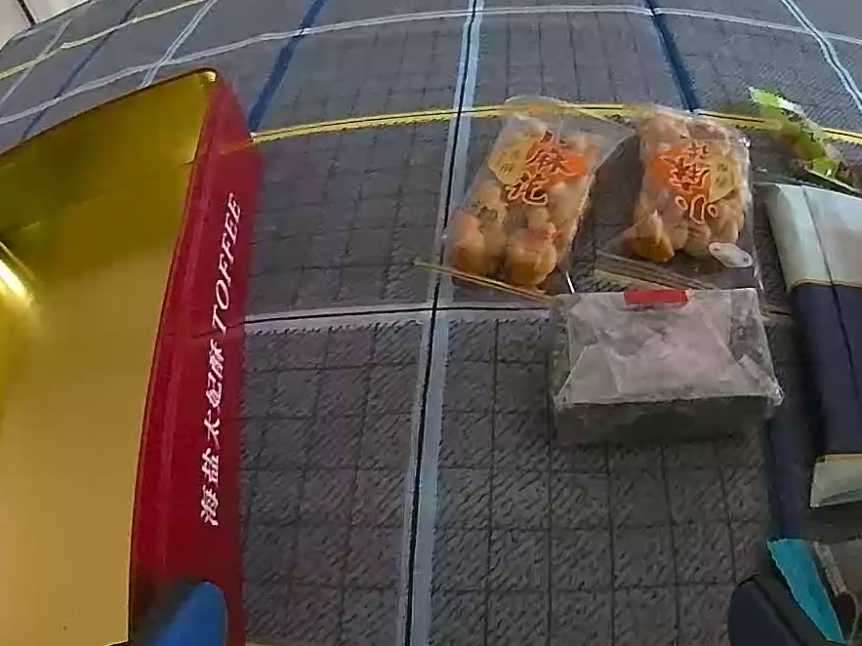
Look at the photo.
To turn away from the red toffee tin near (192, 367), should the wrist camera pan left or right?
right
Imagine looking back at the camera from the far side of the scene. Would the blue-and-white pack near (851, 347) be on your right or left compared to the grey pack near (656, 367)?
left
If every pixel's x were replaced by width minus x, which side would the red toffee tin near (192, 367) land on, right or left?
right
Suppose the image were accidentally flipped horizontally. Would the blue-and-white pack near (851, 347) then show up to the right or left of the grey pack near (656, 367)?
left
